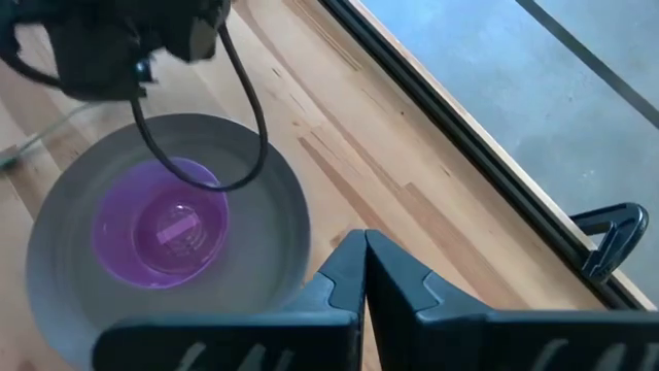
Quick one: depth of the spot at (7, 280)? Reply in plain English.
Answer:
Around 31.7 centimeters.
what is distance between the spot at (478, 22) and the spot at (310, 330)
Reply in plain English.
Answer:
Approximately 178.7 centimeters.
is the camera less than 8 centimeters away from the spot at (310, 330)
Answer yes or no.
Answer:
yes
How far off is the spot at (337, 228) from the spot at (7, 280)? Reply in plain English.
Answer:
Estimated: 32.1 centimeters.
